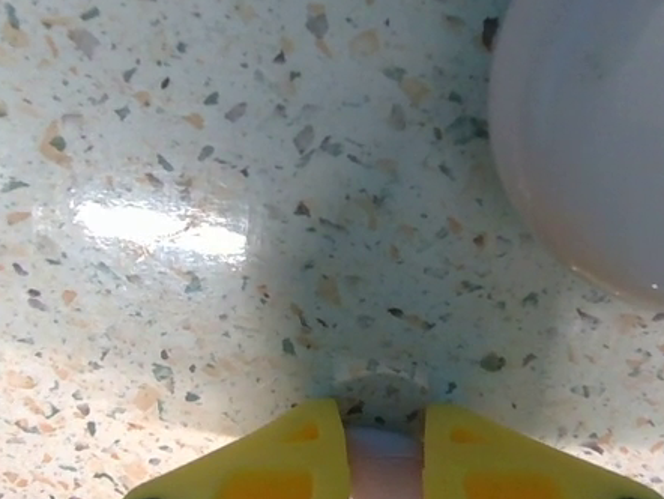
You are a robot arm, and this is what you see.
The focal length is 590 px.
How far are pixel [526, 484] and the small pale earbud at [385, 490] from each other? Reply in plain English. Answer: They're about 0.026m apart.
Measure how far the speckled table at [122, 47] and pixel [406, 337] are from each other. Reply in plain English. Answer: 0.054m or so.
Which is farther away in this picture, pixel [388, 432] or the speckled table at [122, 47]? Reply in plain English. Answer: I think pixel [388, 432].
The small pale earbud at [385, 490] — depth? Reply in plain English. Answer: I'd estimate 0.090m.
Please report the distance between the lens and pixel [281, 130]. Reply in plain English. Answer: Estimated at 0.074m.
